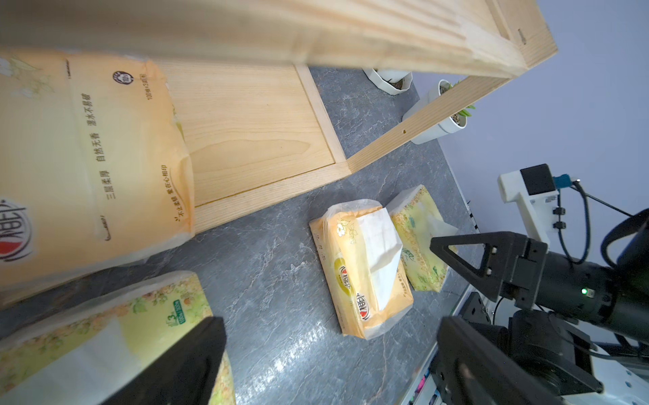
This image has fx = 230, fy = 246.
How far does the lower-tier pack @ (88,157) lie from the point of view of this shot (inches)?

5.3 inches.

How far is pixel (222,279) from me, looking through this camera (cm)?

21.0 centimetres.

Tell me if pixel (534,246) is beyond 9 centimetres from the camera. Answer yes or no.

Yes.

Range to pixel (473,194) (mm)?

598 millimetres.

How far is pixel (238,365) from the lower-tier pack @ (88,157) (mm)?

184 millimetres.

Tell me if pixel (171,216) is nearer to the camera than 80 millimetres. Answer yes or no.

No.

